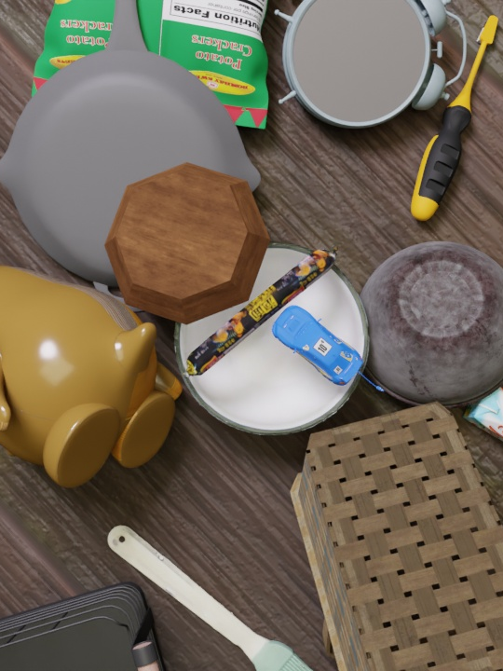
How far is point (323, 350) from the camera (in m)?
0.621
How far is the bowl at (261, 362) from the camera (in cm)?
70.4
